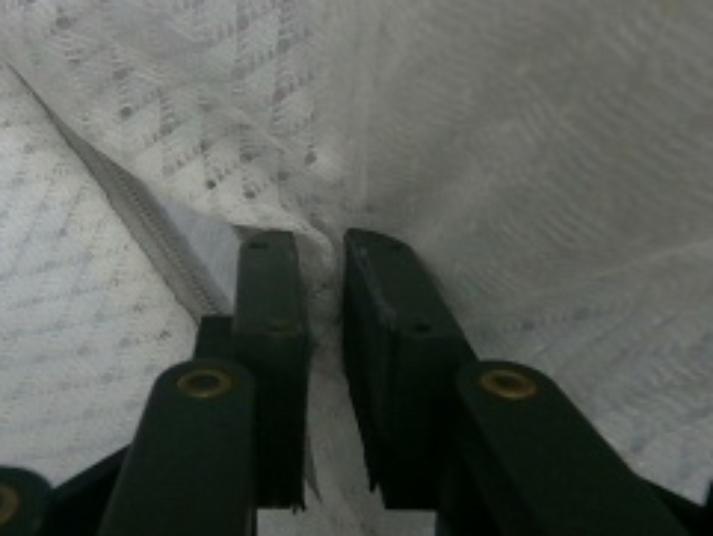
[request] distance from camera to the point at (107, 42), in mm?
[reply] 101 millimeters
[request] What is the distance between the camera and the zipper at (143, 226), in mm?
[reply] 110 millimeters
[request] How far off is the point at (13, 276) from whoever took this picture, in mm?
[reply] 119 millimeters
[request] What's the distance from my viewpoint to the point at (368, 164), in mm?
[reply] 107 millimeters
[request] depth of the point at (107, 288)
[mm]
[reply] 105 millimeters
